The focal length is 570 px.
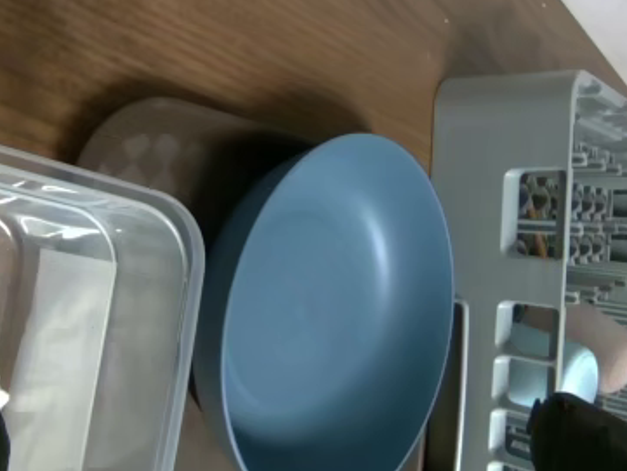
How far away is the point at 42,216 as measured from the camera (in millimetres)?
186

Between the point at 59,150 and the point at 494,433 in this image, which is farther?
the point at 494,433

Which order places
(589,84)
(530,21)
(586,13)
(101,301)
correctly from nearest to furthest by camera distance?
1. (101,301)
2. (589,84)
3. (530,21)
4. (586,13)

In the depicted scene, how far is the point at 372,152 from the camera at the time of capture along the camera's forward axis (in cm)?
31.4

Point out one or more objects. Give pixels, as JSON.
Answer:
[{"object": "pink cup", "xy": [605, 351]}]

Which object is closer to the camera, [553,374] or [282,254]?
[282,254]

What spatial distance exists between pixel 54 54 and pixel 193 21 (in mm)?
77

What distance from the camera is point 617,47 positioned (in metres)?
0.778

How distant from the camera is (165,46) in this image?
258mm

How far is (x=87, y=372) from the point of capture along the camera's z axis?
176 mm

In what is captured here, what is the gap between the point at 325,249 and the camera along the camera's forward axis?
0.352 m

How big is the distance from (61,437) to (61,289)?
0.049 metres

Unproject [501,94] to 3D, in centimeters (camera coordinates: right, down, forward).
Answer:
(14.2, -10.7, 44.1)

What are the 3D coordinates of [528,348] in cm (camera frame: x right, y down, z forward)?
(15.3, 8.1, 42.0)

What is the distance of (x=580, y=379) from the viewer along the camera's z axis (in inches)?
17.15

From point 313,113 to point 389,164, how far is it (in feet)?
0.185

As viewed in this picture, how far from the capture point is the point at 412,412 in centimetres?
36.2

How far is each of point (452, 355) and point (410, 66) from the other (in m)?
0.220
